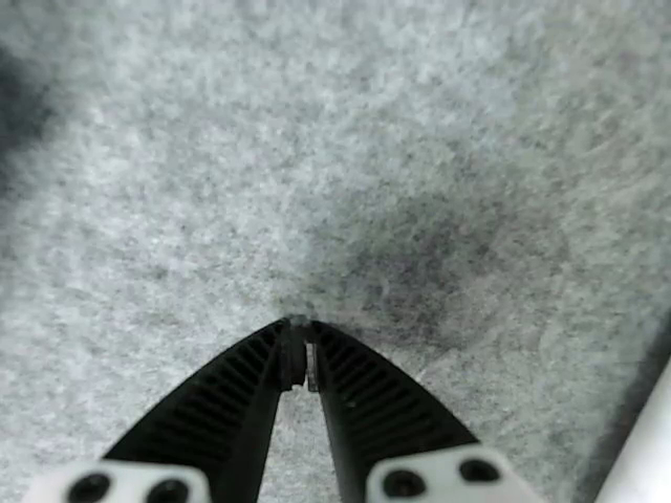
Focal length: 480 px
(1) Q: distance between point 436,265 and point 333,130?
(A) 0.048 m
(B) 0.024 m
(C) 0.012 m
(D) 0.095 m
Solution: A
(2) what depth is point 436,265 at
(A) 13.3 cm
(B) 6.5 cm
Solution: A
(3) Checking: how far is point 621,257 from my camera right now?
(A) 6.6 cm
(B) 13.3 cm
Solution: B
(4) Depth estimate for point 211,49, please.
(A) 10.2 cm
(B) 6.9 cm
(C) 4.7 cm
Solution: A
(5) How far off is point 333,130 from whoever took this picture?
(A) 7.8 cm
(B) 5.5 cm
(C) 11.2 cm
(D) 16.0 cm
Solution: C
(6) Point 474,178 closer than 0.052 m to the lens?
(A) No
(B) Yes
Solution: A
